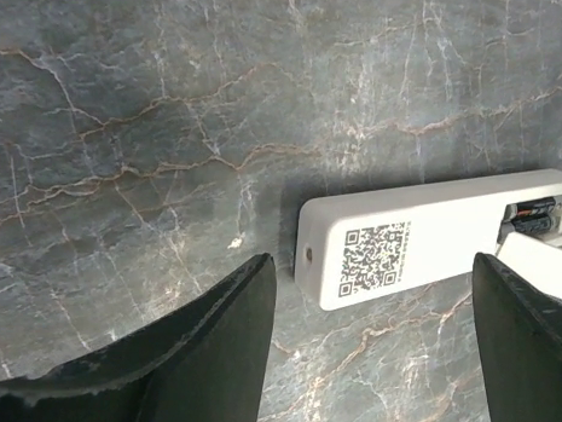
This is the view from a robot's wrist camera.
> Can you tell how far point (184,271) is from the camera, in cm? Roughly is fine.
17 cm
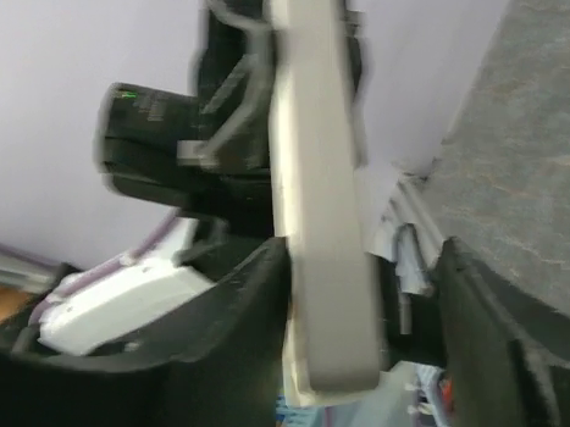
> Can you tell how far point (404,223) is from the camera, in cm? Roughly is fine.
70 cm
